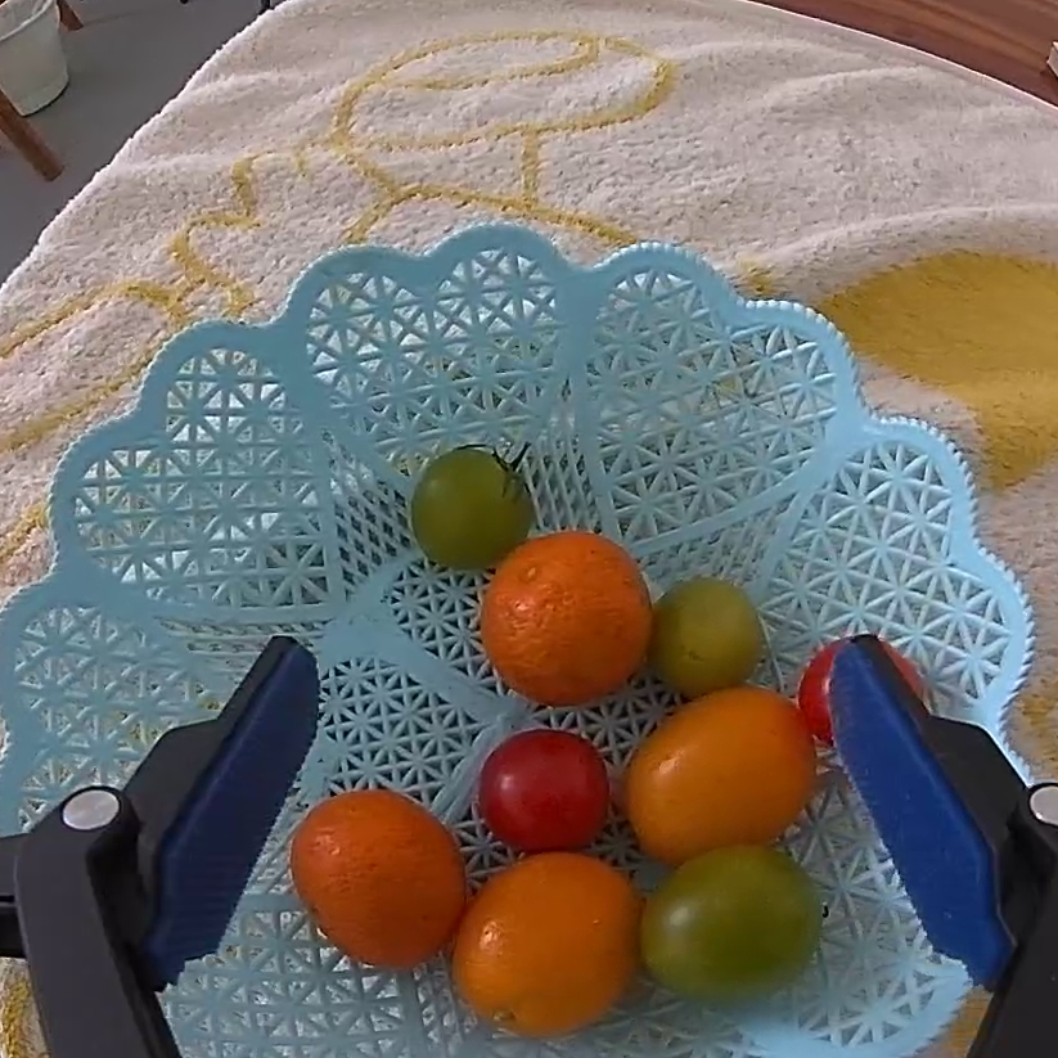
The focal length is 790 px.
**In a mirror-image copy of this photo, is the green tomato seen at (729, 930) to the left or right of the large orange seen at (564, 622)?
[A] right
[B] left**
[B]

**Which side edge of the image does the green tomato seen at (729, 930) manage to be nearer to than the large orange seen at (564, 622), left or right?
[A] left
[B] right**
[B]

